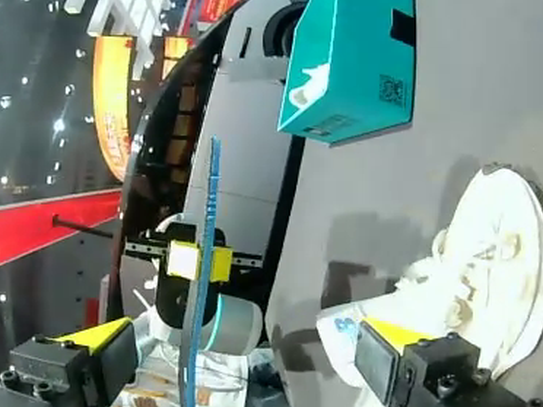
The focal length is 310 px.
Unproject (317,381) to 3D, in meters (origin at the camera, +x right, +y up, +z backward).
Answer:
(0.094, -0.339, -0.519)

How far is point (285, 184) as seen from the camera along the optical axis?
2.657 metres

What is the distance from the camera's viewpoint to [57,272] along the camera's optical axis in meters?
5.011

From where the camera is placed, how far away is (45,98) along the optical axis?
4.441 meters

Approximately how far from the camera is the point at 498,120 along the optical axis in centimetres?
24.3

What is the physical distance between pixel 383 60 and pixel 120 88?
5.665 metres

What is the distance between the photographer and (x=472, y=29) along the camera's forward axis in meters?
0.274

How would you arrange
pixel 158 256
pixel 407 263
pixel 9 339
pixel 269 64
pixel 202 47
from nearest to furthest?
pixel 158 256, pixel 407 263, pixel 269 64, pixel 202 47, pixel 9 339

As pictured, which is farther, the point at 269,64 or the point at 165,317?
the point at 269,64

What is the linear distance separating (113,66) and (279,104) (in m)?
4.065

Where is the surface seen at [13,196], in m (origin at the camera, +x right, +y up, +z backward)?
(-4.632, 0.179, -4.181)

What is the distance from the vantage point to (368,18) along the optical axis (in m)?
0.389

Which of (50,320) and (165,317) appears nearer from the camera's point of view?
(165,317)

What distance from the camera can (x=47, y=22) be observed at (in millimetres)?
3898

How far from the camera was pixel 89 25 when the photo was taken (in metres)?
4.765

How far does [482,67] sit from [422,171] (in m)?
0.160

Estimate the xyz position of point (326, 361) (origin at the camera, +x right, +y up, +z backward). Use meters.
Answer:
(0.106, -0.289, -0.515)

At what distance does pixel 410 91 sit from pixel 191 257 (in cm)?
39.1

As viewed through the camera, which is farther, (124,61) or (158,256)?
(124,61)

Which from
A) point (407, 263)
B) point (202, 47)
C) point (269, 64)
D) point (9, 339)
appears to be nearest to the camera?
point (407, 263)

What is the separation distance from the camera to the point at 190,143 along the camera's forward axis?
2.580 meters

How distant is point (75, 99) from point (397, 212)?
627.2 cm

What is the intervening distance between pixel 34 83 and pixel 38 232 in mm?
2818
